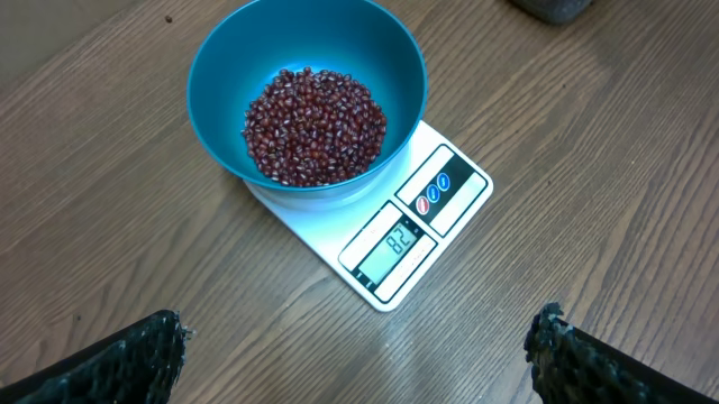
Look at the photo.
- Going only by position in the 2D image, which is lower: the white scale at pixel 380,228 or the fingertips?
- the fingertips
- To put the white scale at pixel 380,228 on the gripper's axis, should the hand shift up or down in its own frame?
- down
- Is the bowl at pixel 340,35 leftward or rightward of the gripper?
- left
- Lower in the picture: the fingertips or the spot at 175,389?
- the spot at 175,389
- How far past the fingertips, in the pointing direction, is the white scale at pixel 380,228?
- 7.6 in
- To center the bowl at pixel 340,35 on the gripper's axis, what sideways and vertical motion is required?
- 0.7 in left; 2.5 in up
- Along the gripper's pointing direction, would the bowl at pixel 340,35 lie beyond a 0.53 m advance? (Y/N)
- N
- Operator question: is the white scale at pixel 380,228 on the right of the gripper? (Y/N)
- Y
